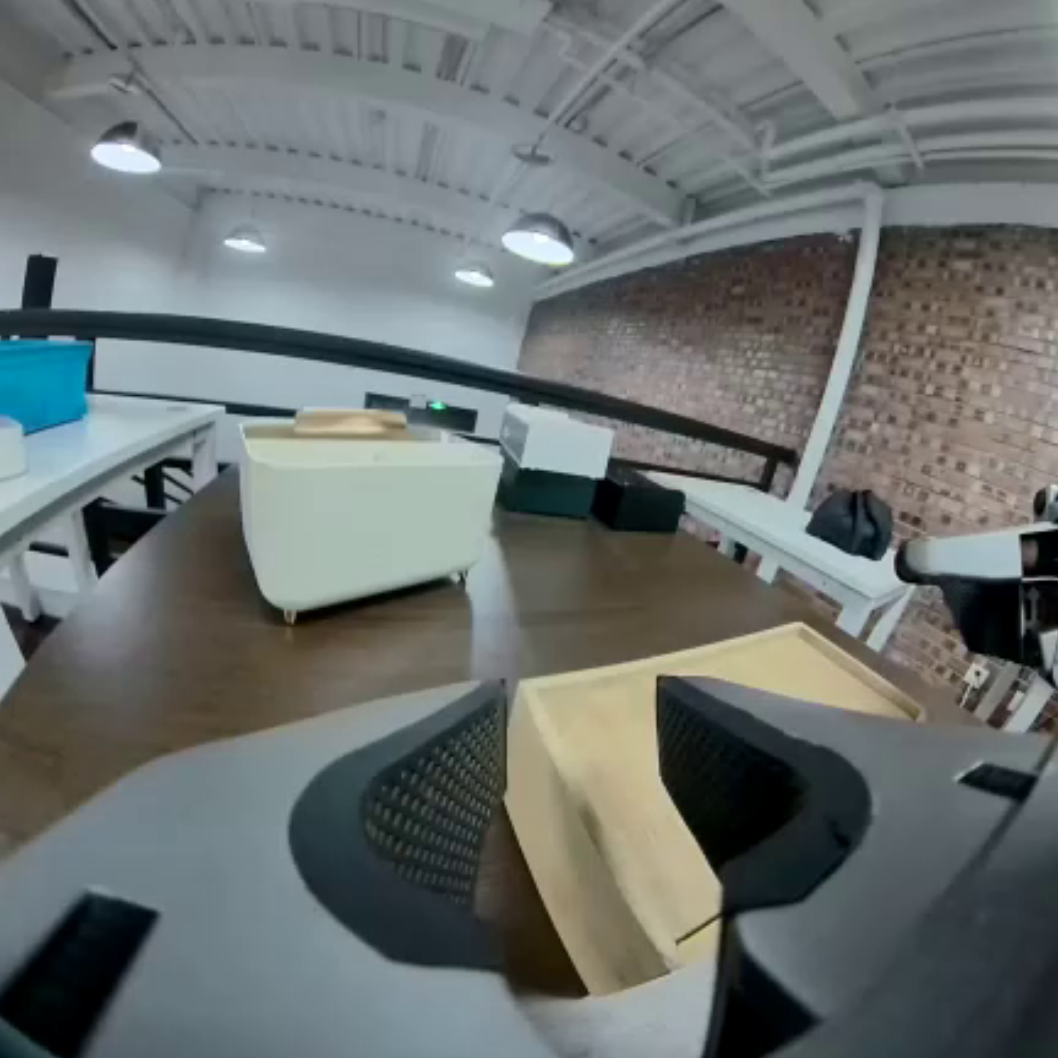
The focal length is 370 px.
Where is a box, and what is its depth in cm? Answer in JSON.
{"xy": [628, 503], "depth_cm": 61.8}
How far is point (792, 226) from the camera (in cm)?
200.2
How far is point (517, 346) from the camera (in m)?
5.879
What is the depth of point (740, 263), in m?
2.419
